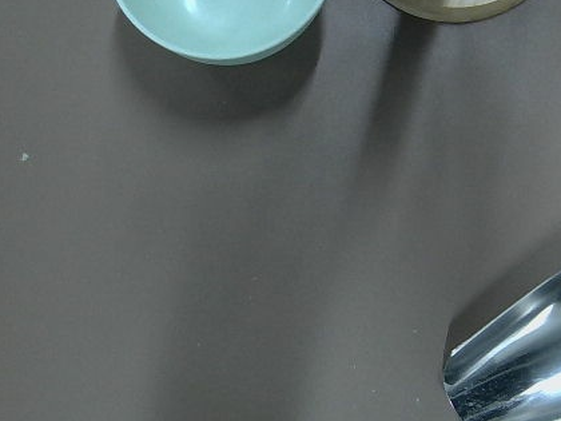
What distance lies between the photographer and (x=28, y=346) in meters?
0.40

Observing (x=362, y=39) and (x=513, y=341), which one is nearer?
(x=513, y=341)

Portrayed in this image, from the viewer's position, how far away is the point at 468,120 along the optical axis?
390mm

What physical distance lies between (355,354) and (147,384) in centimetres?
13.2

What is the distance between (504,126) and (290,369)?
0.672 feet

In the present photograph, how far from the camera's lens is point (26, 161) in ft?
1.35

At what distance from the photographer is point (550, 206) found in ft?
1.25

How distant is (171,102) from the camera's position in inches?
16.08

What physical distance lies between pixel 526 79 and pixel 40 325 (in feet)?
1.14

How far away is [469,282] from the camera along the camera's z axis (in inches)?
14.93

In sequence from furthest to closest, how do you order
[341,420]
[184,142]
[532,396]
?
[184,142] > [341,420] > [532,396]

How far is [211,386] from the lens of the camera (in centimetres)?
38.7

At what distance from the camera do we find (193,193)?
1.315 ft

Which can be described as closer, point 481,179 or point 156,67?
point 481,179

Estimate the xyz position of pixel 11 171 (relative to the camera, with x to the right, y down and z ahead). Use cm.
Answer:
(-17.4, -2.5, 41.3)

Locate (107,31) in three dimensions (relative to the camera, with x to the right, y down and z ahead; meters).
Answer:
(-0.113, -0.118, 0.417)

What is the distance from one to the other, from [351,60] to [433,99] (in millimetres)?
58

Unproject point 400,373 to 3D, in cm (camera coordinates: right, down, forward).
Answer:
(7.4, 10.1, 37.7)

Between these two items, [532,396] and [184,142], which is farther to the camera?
[184,142]

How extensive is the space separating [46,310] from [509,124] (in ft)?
1.04

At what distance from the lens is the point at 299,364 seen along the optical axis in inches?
15.10

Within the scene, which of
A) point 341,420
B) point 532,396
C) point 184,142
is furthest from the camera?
point 184,142

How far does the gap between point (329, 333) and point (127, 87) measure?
8.10 inches
